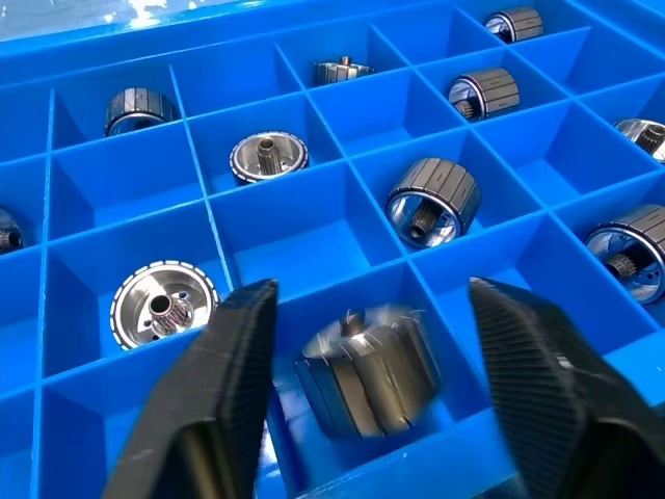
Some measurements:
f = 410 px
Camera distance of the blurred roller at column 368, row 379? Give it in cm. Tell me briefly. The blurred roller at column 368, row 379 has a depth from the camera of 10.0 cm.
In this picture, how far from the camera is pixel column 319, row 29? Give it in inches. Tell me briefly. The range from the camera to pixel column 319, row 29 is 8.3 in.
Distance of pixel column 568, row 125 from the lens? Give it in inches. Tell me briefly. Relative to the camera, pixel column 568, row 125 sits at a depth of 7.2 in.
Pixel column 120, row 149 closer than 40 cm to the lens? Yes
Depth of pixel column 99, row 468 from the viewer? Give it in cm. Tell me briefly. Pixel column 99, row 468 sits 11.9 cm from the camera.
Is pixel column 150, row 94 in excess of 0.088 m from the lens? Yes
